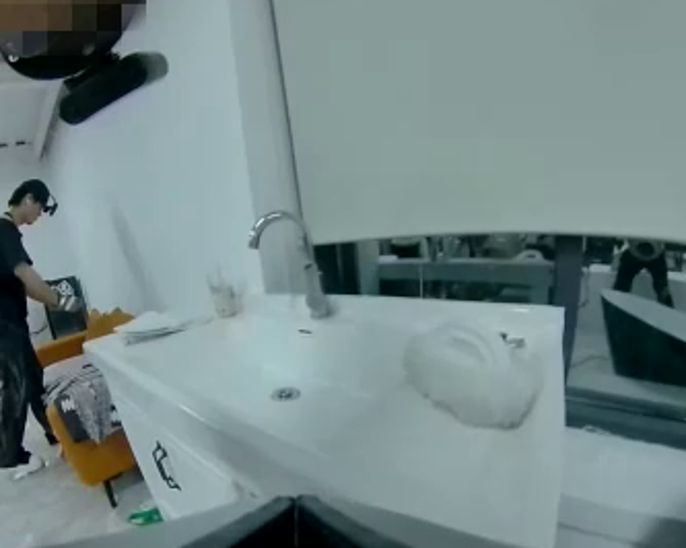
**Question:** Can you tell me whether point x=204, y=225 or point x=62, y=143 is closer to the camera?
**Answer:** point x=204, y=225

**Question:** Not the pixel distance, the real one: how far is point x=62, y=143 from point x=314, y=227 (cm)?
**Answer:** 289.7

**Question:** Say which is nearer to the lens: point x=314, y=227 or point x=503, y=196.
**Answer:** point x=503, y=196

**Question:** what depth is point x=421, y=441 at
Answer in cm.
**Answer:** 27.2

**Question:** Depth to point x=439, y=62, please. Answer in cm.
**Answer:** 71.1

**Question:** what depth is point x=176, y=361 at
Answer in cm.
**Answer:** 68.8

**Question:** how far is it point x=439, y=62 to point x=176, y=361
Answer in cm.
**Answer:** 98.4

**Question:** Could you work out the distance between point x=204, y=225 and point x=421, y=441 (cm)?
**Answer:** 102.7

